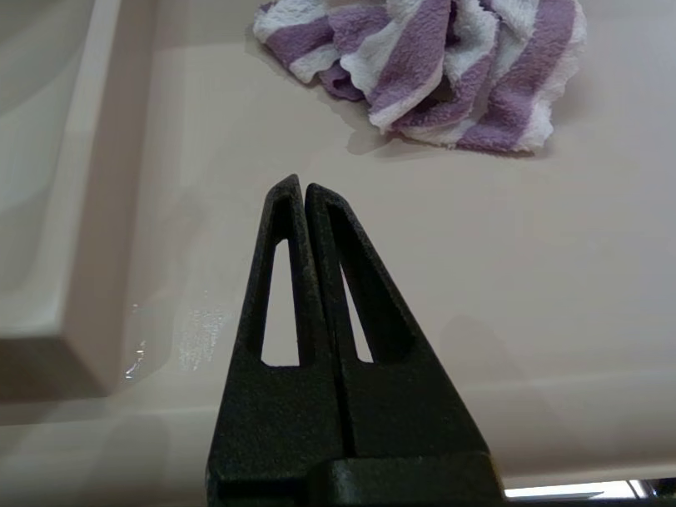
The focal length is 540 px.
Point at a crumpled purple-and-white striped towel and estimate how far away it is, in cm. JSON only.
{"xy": [434, 42], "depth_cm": 24.1}
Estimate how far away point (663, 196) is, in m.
0.249
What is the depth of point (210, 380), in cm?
21.7
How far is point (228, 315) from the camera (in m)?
0.231
